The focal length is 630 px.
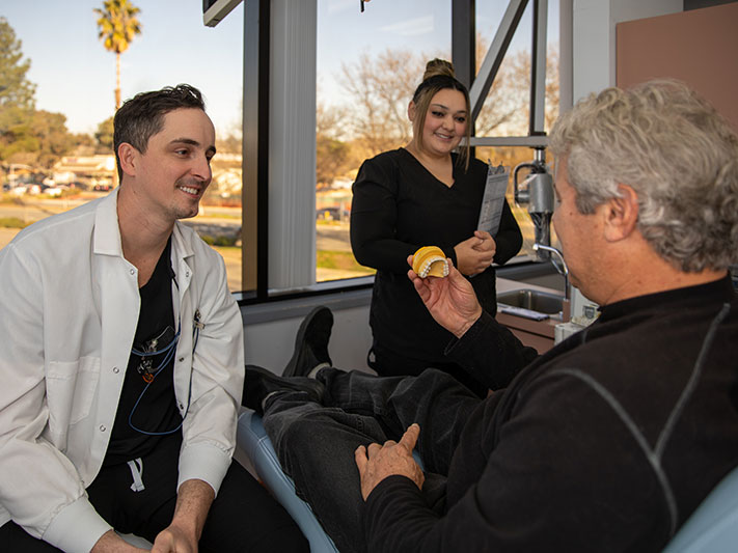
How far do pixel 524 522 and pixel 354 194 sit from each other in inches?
58.6

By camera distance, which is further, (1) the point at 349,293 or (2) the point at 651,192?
(1) the point at 349,293

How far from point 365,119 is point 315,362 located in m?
1.76

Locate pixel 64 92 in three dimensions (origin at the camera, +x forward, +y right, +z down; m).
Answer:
(2.50, -1.22, -0.74)

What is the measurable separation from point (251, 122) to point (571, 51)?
1.46m

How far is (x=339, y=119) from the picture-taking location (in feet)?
11.2

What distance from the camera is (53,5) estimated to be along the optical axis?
2.43 metres

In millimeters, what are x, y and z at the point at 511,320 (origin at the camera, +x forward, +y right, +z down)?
(2419, 544, 167)

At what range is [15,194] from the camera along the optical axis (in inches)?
95.7

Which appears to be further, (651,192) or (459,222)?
(459,222)

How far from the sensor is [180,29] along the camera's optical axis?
2.76 metres

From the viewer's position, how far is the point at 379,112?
362 cm

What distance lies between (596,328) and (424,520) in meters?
0.39

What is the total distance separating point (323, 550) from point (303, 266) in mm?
1889

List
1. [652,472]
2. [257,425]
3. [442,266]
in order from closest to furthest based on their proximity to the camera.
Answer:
[652,472]
[442,266]
[257,425]

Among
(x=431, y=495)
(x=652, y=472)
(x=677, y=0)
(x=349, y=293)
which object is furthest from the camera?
(x=349, y=293)

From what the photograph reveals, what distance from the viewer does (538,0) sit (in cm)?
233

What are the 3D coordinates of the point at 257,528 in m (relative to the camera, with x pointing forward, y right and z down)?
(1.43, -0.25, 0.57)

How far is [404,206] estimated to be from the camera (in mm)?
2116

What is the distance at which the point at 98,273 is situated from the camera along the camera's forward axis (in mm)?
1453

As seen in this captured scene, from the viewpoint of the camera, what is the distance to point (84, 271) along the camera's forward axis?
142 cm

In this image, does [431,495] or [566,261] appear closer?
[566,261]

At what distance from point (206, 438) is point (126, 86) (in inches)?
68.4
